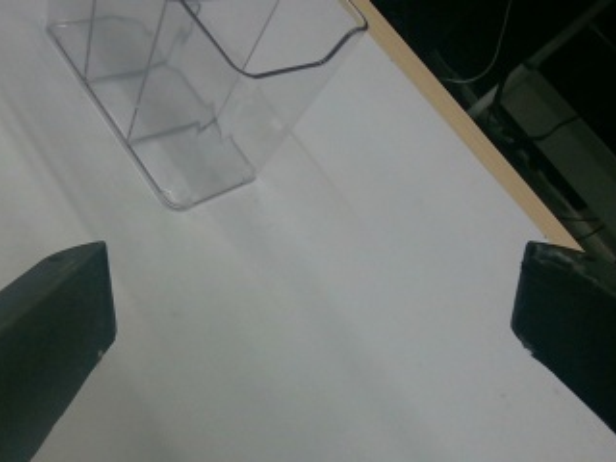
what depth is the surface at <64, 387> at
6.9 centimeters
Compute the depth of the surface at <33, 245> in camera coordinates.
15.5 centimeters
Looking at this photo, what's the depth of the surface at <39, 133>?
17.8 centimeters
Determine the additional camera distance of the surface at <484, 243> over the surface at <187, 212>.
11.6 centimeters
Where along the depth axis is the surface at <410, 310>, counting from the camera?
24.4 centimeters
Can you tell how far the surface at <401, 47> is from the camera?
45.7 centimeters
From the surface at <187, 212>, how far is the surface at <64, 387>?
13.5 centimeters
